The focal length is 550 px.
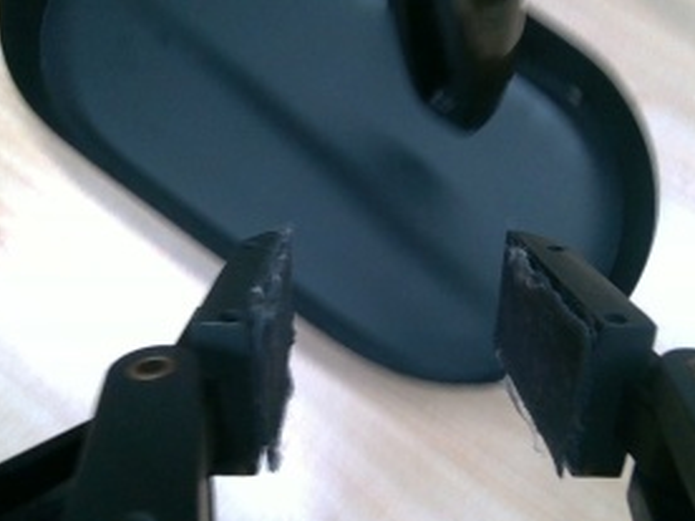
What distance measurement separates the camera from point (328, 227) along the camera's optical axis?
0.794 feet

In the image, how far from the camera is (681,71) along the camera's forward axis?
244mm

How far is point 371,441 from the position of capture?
0.230 metres

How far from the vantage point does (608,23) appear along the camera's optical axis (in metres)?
0.249

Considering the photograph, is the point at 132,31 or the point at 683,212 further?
the point at 132,31

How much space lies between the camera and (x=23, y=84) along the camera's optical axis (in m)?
0.250

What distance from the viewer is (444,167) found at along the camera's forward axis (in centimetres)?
24.2

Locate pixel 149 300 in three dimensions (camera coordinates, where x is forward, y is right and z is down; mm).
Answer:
(243, -87, 18)

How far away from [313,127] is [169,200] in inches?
2.87

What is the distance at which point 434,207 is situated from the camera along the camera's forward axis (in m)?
0.240

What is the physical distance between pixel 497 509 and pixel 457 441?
0.031m

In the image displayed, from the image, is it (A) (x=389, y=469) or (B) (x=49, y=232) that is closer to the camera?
(A) (x=389, y=469)

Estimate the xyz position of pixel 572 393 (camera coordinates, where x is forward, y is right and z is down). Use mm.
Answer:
(78, 32, 19)

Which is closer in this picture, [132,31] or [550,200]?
[550,200]

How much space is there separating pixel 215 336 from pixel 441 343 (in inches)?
6.73

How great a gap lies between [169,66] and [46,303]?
12.2 centimetres

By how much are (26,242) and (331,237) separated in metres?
0.140

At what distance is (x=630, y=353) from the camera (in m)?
0.073

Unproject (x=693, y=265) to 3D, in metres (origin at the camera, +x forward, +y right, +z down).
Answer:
(0.233, 0.149, 0.002)

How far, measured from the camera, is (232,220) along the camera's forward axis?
24.5 centimetres

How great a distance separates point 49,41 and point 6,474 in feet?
0.849
